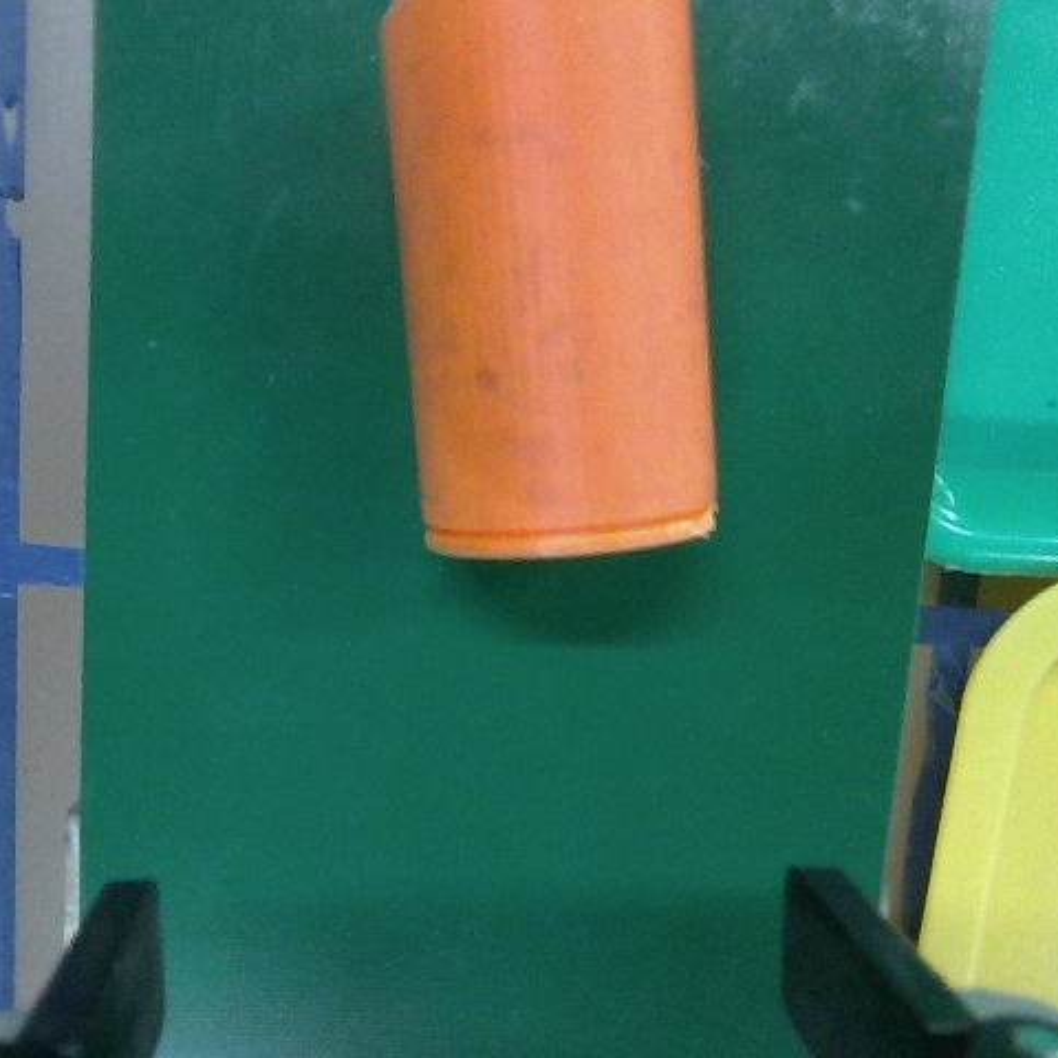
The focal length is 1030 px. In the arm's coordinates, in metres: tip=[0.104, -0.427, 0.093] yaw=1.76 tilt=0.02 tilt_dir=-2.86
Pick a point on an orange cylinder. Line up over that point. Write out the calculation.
Orange cylinder: pixel (545, 142)
Spot straight below the gripper: (455, 829)
Gap right in the picture ≈ 0.012 m
Gap up in the picture ≈ 0.110 m
Picture right, in the arm's axes = (cos(yaw), sin(yaw)) = (cos(1.76), sin(1.76)) = (-0.188, 0.982)
Picture up, in the arm's axes = (-sin(yaw), cos(yaw)) = (-0.982, -0.188)
Move = gap right × picture right + gap up × picture up = 0.012 × (-0.188, 0.982) + 0.110 × (-0.982, -0.188) = (-0.110, -0.009) m
New position = tip + move = (0.104, -0.427) + (-0.110, -0.009) = (-0.006, -0.436) m
Length of the move = √((-0.110)² + (-0.009)²) = 0.110 m
Already lined up (within 0.02 m)? 0.110 ≥ 0.02, so no
